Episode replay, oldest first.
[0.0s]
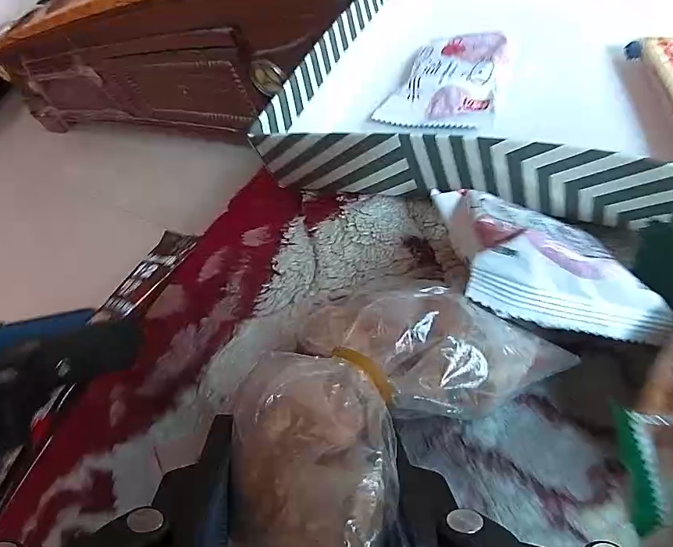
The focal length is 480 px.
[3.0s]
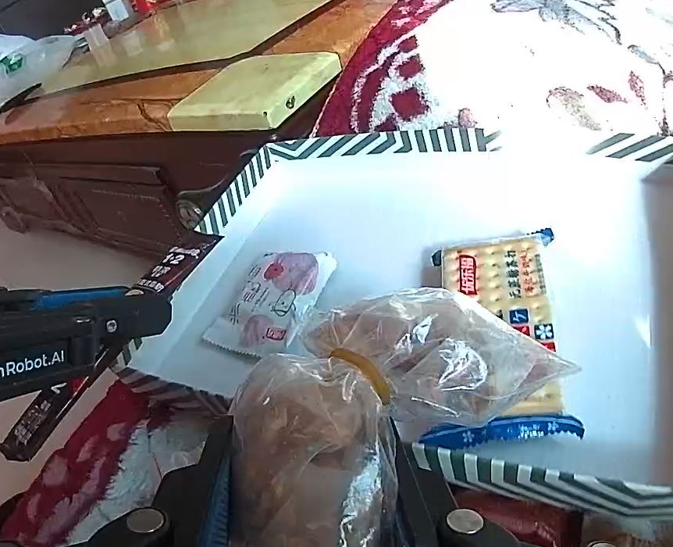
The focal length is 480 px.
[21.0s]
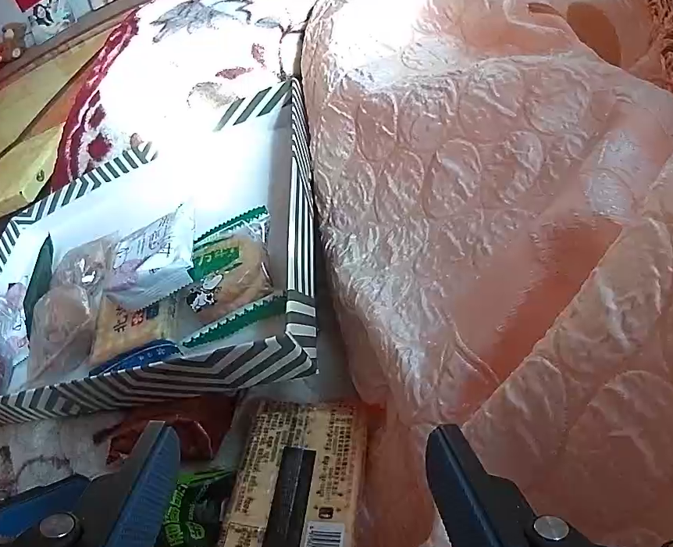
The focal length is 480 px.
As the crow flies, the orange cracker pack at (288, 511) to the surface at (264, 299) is 0.102 m.
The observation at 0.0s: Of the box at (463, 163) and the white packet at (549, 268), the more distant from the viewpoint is the box.
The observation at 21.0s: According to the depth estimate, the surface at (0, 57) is 1.747 m from the camera.
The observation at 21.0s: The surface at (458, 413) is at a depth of 0.162 m.
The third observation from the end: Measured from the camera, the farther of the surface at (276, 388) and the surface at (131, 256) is the surface at (131, 256).
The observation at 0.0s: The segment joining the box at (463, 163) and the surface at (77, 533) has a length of 0.211 m.
